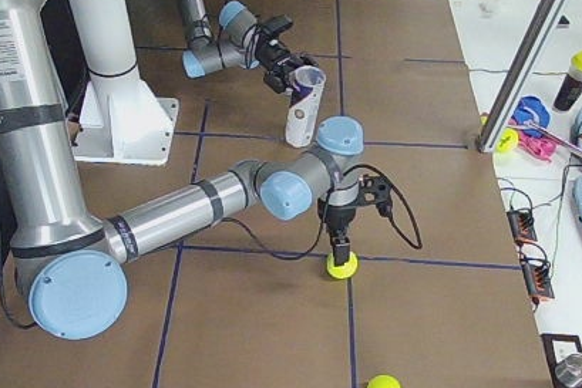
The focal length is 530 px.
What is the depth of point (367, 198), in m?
0.948
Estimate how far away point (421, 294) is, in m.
1.181
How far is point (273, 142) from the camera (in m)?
1.464
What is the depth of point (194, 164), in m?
1.411
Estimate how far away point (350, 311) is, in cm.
115.7
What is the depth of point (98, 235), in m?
0.657
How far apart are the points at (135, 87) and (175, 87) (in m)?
0.313
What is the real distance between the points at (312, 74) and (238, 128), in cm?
27.8
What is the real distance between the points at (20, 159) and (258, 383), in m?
0.645
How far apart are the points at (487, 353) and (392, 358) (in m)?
0.202
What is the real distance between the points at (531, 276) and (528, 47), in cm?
53.4
